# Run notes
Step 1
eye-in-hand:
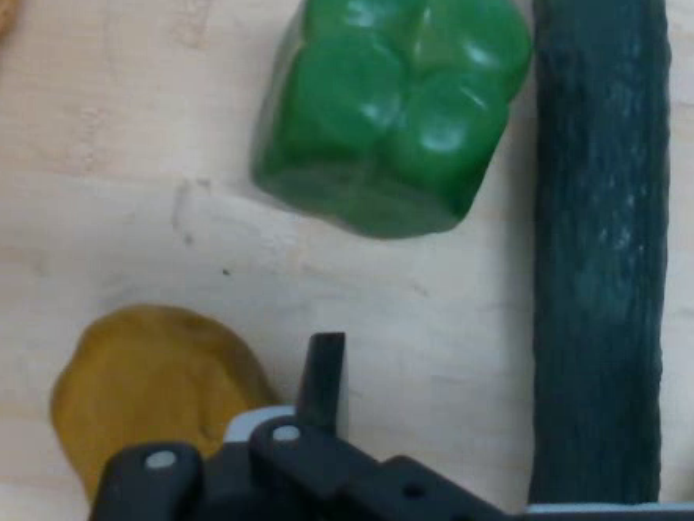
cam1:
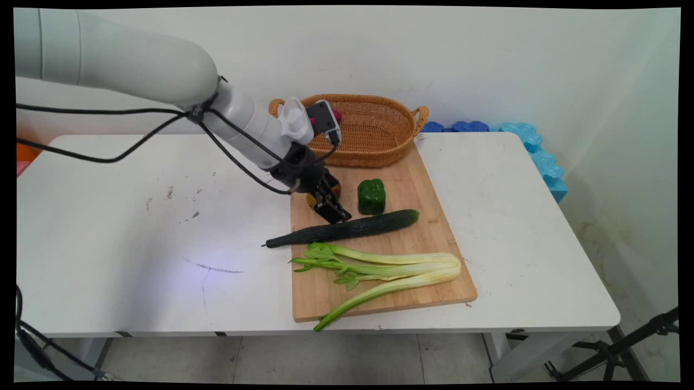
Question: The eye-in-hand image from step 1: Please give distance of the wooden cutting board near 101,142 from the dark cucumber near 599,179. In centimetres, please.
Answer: ~16.1 cm

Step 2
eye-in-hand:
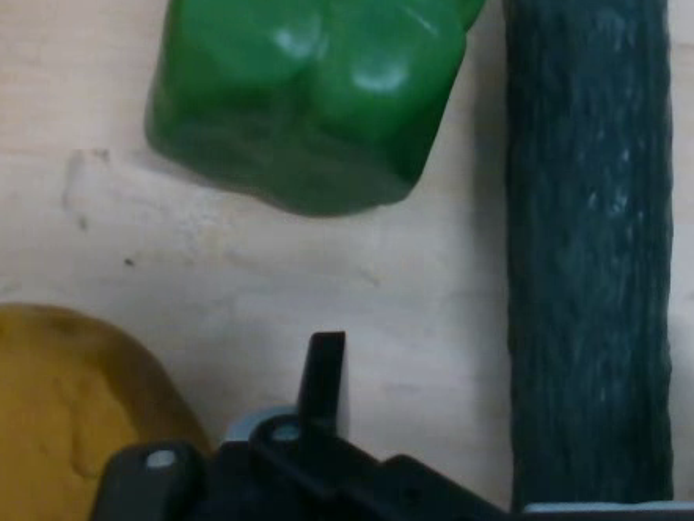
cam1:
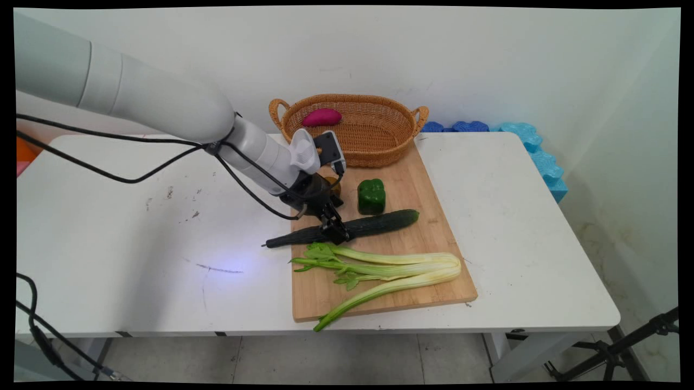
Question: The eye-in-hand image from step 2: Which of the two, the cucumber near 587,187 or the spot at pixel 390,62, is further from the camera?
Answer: The cucumber near 587,187

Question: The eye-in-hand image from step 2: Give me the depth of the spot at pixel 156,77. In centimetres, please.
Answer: ~19.3 cm

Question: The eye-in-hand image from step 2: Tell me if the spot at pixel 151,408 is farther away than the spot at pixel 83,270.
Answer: No

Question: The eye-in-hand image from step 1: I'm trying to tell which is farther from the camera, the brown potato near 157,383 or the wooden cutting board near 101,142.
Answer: The wooden cutting board

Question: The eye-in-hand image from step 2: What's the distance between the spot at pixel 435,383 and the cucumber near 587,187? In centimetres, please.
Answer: ~6.3 cm

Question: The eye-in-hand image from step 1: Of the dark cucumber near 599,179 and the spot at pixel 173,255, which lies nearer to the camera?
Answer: The dark cucumber near 599,179

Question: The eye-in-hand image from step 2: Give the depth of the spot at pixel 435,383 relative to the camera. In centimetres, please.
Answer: ~23.4 cm

